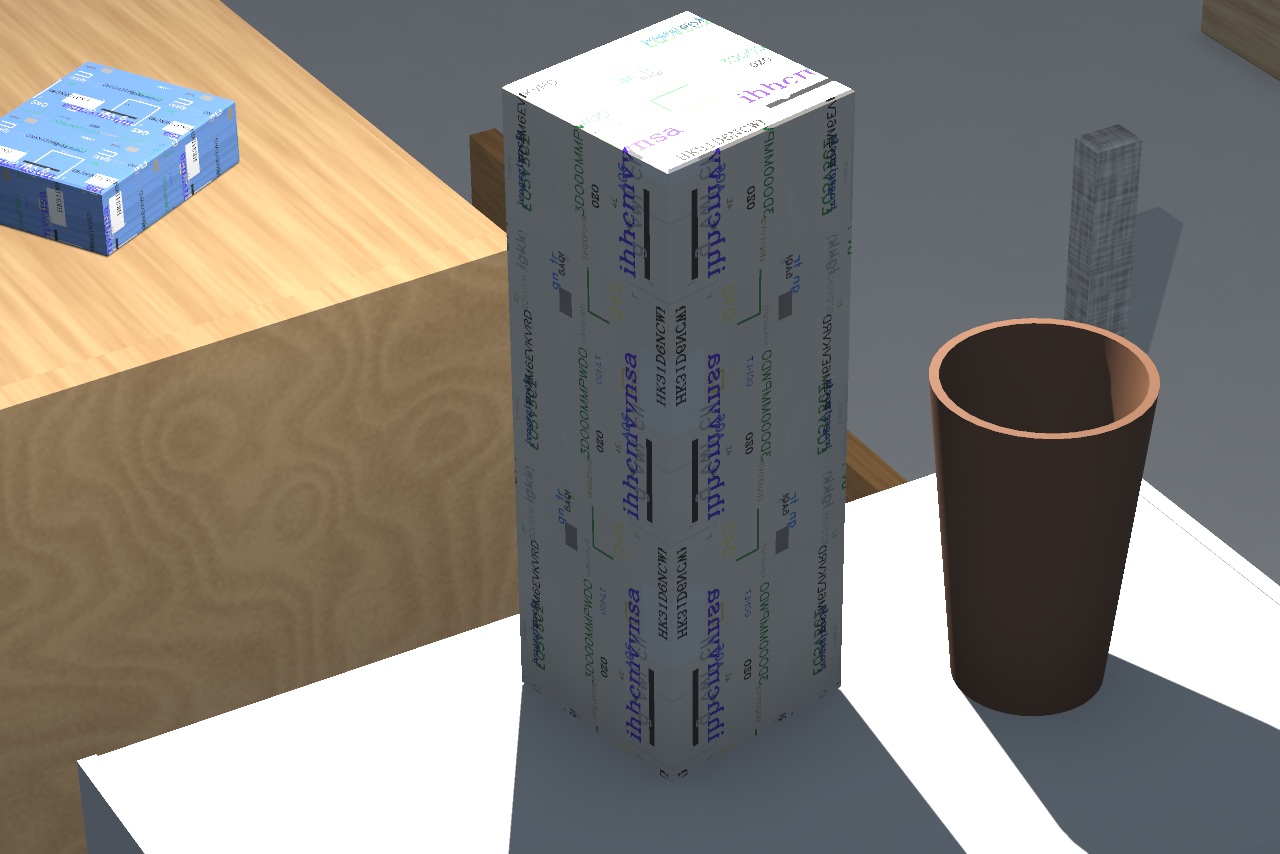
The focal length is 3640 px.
Which object has the greater depth, the spot at (1270, 129) or the cup at (1037, 503)? Tell me briefly.
The spot at (1270, 129) is further.

Looking at this photo, what's the depth of the box at (679, 385)? Tell me briefly.
1.01 m or so.

does the spot at (1235, 531) sit closer to the lens than the spot at (18, 490) does
Answer yes or no.
no

What's the camera's distance to the spot at (1001, 447)? Tell me briefly.
About 1.05 m from the camera.

I'd like the distance from the camera to the spot at (1265, 279). Tell me briefly.
I'd say 3.95 m.

Find the distance between the spot at (457, 262) and the camera. Tell me briefly.
I'd say 1.44 m.

Report the depth value at the spot at (1051, 415). Tell me briefly.
I'd estimate 1.12 m.

What distance is there between the cup at (1037, 503) and the box at (679, 385)? Tell me briefly.
It comes to 0.12 m.

